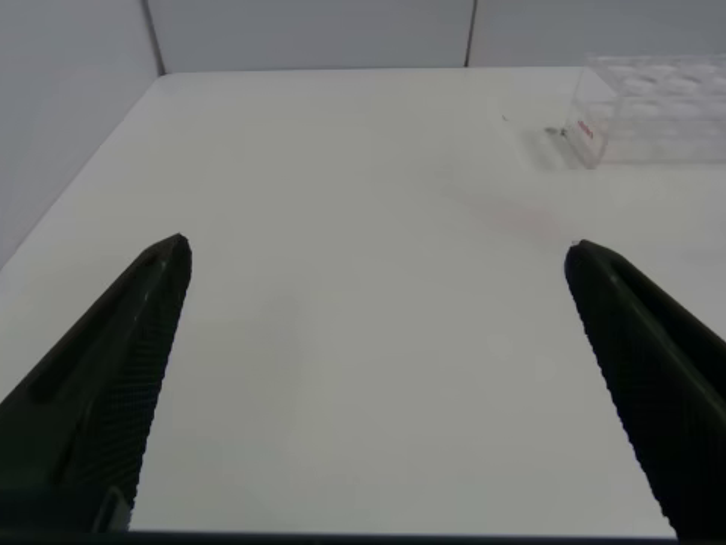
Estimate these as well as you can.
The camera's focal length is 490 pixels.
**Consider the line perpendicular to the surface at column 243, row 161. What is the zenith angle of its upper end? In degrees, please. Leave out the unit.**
0

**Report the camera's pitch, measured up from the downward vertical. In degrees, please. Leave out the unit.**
47

